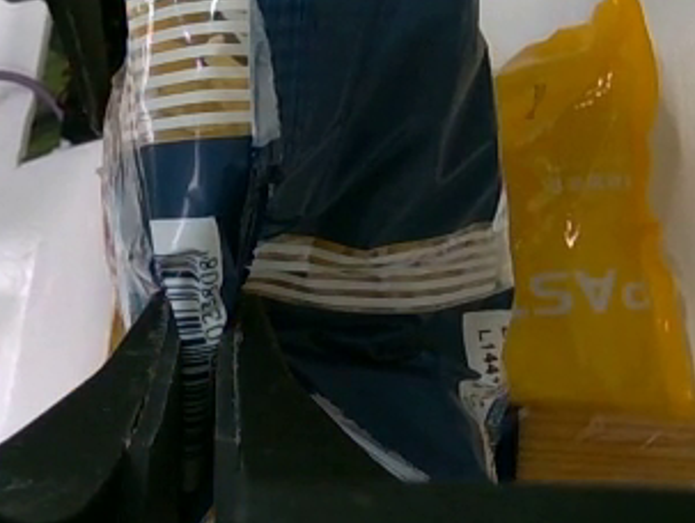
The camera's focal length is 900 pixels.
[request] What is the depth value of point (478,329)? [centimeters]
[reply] 16.6 cm
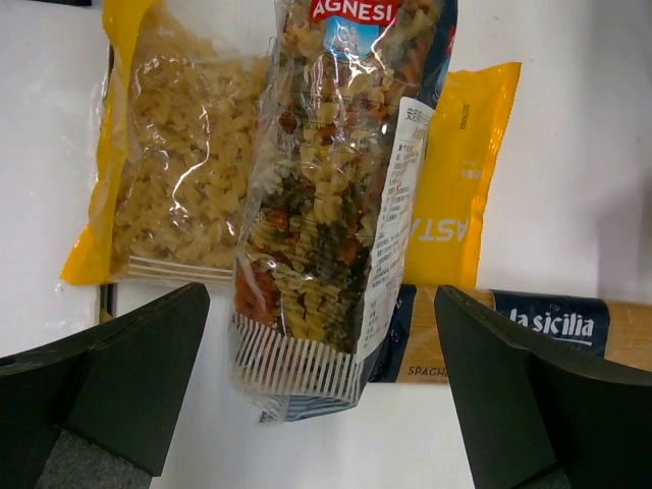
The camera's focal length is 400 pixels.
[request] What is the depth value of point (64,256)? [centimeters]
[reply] 26.9 cm
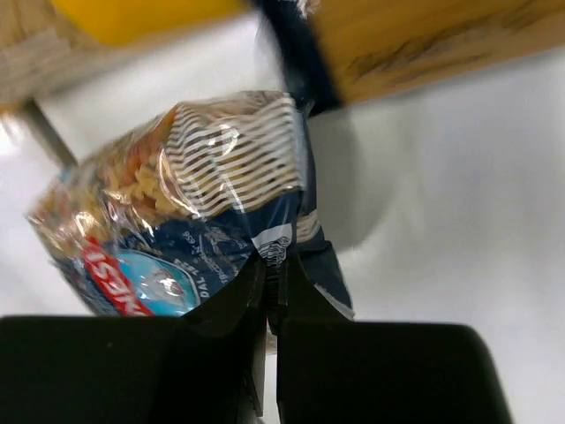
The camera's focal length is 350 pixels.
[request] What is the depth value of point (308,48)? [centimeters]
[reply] 13.0 cm
